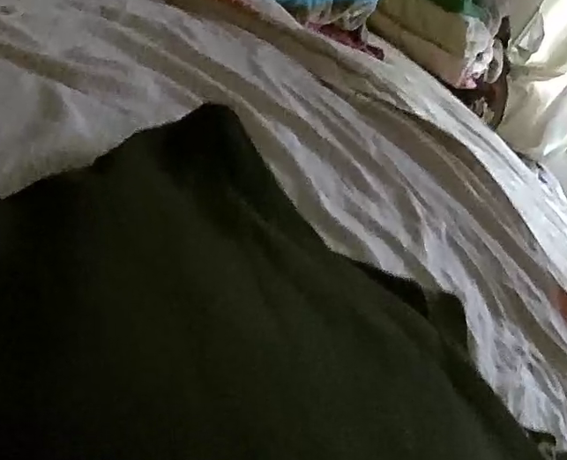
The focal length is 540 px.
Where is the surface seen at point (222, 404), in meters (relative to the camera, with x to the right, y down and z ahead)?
(-0.013, 0.039, 0.116)

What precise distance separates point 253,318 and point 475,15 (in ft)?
5.829

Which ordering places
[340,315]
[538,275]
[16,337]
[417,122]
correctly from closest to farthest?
[16,337] < [340,315] < [538,275] < [417,122]

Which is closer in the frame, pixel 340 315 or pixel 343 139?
pixel 340 315

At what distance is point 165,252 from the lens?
14.9 centimetres

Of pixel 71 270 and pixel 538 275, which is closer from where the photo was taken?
pixel 71 270

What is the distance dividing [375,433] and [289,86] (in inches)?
13.28

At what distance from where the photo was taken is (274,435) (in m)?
0.119

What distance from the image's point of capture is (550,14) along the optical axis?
2.216 meters

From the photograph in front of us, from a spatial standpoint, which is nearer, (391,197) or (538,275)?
(391,197)

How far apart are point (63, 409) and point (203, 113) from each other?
163mm

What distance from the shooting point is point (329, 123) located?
0.424 metres

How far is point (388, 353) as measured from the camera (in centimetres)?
19.2

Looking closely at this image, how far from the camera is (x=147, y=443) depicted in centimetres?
9.5

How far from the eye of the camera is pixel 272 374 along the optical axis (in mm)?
137

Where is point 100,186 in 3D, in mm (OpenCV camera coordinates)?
(-54, -14, 156)

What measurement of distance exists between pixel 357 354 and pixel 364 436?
37 millimetres

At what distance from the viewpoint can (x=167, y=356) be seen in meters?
0.117

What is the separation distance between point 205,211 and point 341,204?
145mm

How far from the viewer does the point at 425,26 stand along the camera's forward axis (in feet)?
5.186

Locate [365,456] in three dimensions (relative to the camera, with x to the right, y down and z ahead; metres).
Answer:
(0.024, 0.060, 0.138)

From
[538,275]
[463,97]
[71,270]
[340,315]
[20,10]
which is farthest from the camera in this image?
[463,97]

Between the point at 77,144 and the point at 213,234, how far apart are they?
0.075 meters
